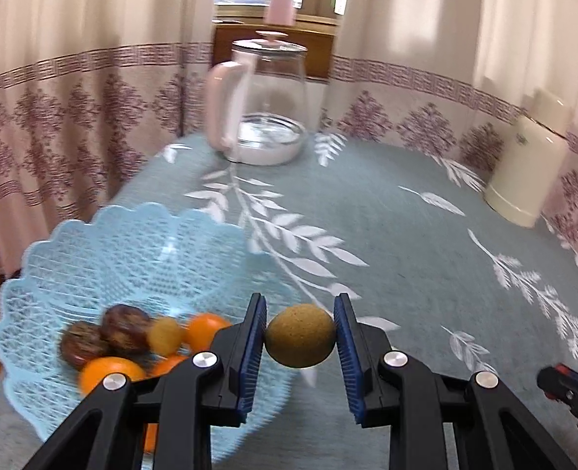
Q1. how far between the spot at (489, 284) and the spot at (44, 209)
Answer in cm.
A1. Around 117.9 cm.

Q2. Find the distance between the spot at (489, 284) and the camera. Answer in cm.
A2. Depth: 30.8 cm.

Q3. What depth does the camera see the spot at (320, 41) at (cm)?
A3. Maybe 55.8 cm.

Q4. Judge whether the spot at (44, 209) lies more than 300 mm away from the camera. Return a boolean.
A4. True

